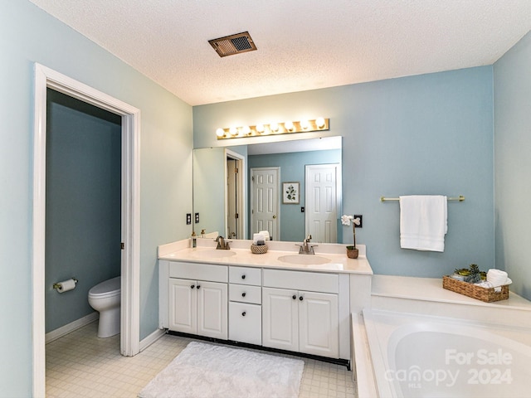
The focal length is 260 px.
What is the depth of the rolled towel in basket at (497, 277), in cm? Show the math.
Endpoints: (486, 279), (509, 279)
True size ~ 15.5 cm
Apparent size = 509 - 486 = 23 px
Distance = focal length * true size / apparent size = 260 * 15.5 / 23 = 175.2 cm
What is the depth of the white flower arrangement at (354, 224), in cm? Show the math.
Endpoints: (355, 215), (353, 248)
True size ~ 31.5 cm
Apparent size = sqrt((355 - 353)**2 + (248 - 215)**2) = 33 px
Distance = focal length * true size / apparent size = 260 * 31.5 / 33 = 248.2 cm
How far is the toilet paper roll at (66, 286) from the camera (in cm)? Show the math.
Endpoints: (56, 289), (77, 282)
True size ~ 21.8 cm
Apparent size = sqrt((77 - 56)**2 + (289 - 282)**2) = 22 px
Distance = focal length * true size / apparent size = 260 * 21.8 / 22 = 257.6 cm
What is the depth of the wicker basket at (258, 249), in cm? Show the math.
Endpoints: (250, 248), (267, 249)
True size ~ 17.2 cm
Apparent size = sqrt((267 - 250)**2 + (249 - 248)**2) = 17 px
Distance = focal length * true size / apparent size = 260 * 17.2 / 17 = 263.1 cm
